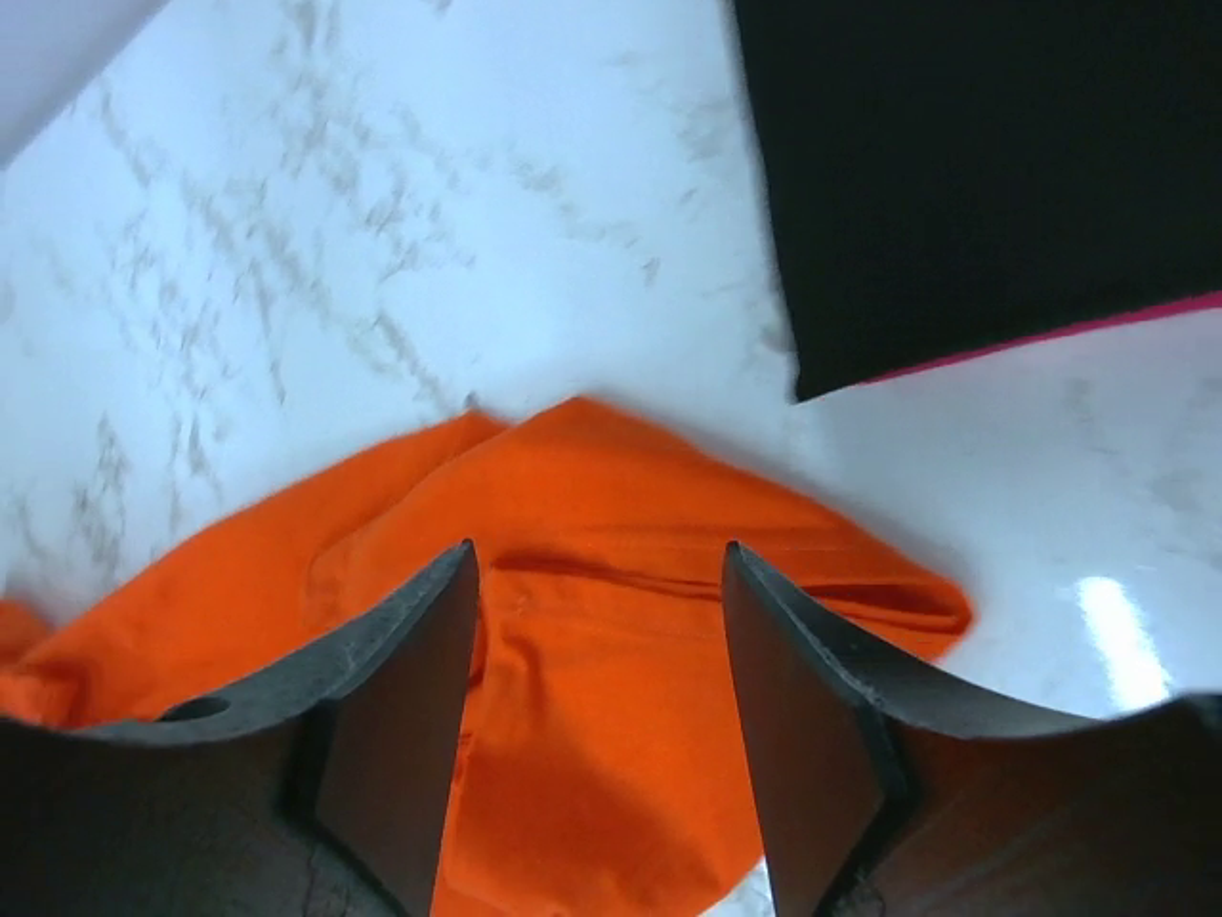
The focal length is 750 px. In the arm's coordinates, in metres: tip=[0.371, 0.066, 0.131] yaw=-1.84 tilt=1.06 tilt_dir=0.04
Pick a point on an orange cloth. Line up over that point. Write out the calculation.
Orange cloth: pixel (600, 801)
Spot straight below the gripper: (767, 555)
Gap right in the image ≈ -0.058 m
Gap up in the image ≈ -0.086 m
Image right, in the arm's axes = (cos(yaw), sin(yaw)) = (cos(-1.84), sin(-1.84)) = (-0.266, -0.964)
Image up, in the arm's axes = (-sin(yaw), cos(yaw)) = (0.964, -0.266)
Move = gap right * image right + gap up * image up = -0.058 * (-0.266, -0.964) + (-0.086) * (0.964, -0.266) = (-0.067, 0.079) m
Target = tip + move = (0.371, 0.066) + (-0.067, 0.079) = (0.304, 0.145) m
Length of the move = sqrt((-0.067)^2 + 0.079^2) = 0.104 m
Lined up before the move (within 0.02 m)? 0.104 >= 0.02, so no
